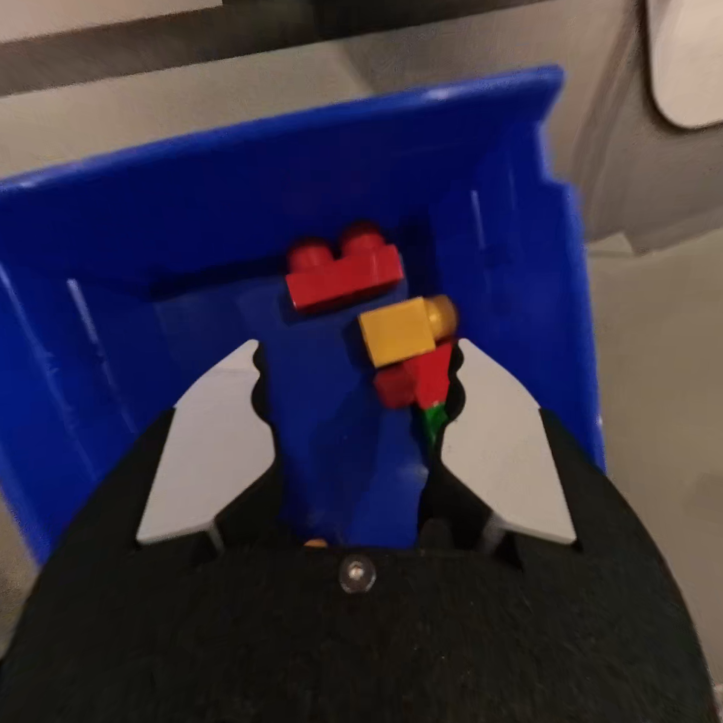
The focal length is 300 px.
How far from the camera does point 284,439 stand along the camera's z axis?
0.214 m

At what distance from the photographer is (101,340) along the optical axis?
0.148 m

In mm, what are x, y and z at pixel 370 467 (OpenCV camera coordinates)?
(7, 78, 223)

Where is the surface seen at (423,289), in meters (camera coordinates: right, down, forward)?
(0.042, -0.048, 0.204)

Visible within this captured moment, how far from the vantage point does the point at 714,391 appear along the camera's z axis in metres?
0.235

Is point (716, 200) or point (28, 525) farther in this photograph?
point (716, 200)

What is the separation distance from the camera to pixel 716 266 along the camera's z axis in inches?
8.57

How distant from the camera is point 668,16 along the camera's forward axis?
183mm

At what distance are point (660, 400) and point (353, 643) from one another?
0.301 m

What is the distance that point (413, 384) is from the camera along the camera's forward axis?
181 millimetres

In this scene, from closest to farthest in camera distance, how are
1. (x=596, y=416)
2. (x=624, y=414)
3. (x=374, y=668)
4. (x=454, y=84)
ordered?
(x=374, y=668)
(x=454, y=84)
(x=596, y=416)
(x=624, y=414)

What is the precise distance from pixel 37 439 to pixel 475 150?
20.6 cm

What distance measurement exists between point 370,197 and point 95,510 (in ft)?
0.501

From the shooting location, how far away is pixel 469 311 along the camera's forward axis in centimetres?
17.9

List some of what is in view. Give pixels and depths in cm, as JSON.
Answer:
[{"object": "blue plastic bin", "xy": [234, 203], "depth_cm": 12.3}]

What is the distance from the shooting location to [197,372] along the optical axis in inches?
7.93

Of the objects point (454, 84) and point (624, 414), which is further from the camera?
point (624, 414)

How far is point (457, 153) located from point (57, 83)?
8.85 inches
